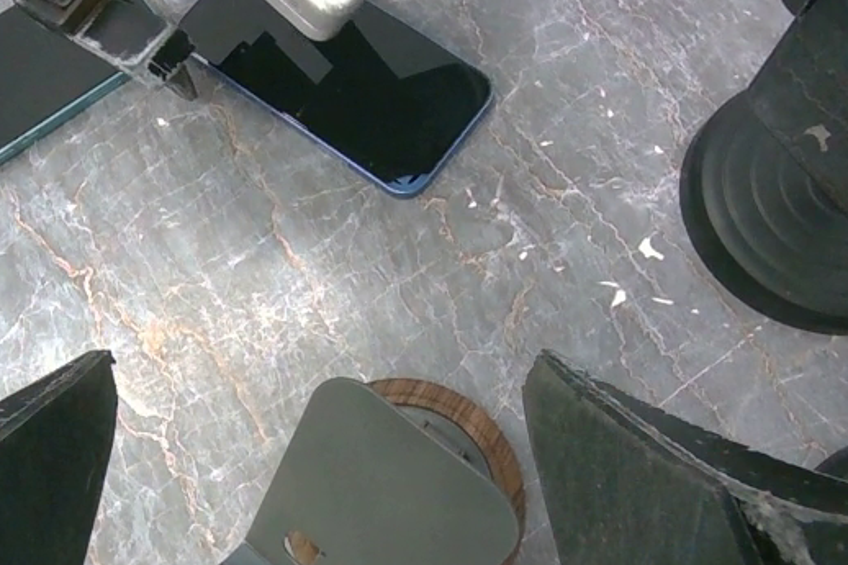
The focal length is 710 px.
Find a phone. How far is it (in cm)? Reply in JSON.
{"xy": [372, 89], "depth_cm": 32.6}
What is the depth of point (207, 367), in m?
0.30
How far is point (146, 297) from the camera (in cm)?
31.6
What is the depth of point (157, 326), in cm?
31.2
